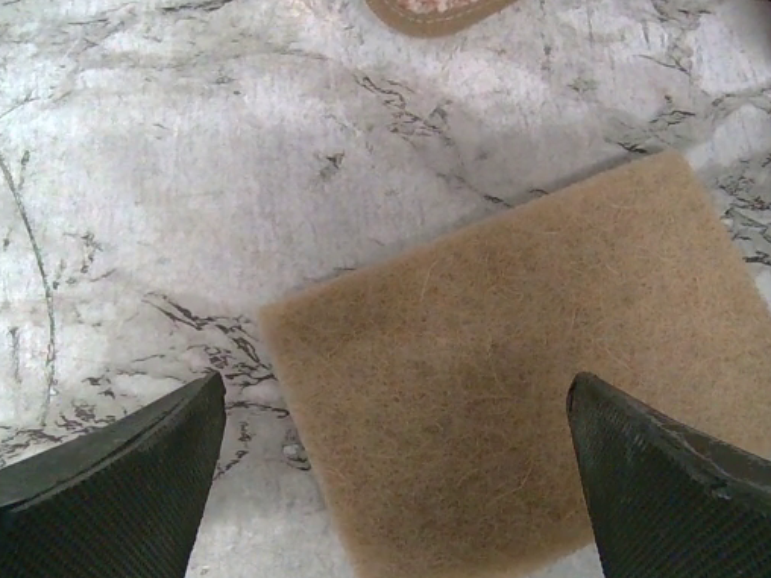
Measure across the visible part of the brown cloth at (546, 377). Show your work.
Physical size ≈ 15.3 cm
Opposite edges: (319, 475), (755, 289)
Size in the image = √((755 - 319)² + (475 - 289)²) = 474 px
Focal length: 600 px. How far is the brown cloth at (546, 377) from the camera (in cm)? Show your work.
Distance from the camera = focal length · physical size / size in the image = 600 · 15.3 / 474 = 19.4 cm
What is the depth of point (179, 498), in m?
0.12
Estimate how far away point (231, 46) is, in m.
0.21
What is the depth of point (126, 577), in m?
0.10
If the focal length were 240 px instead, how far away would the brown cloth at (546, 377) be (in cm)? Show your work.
Distance from the camera = focal length · physical size / size in the image = 240 · 15.3 / 474 = 7.7 cm
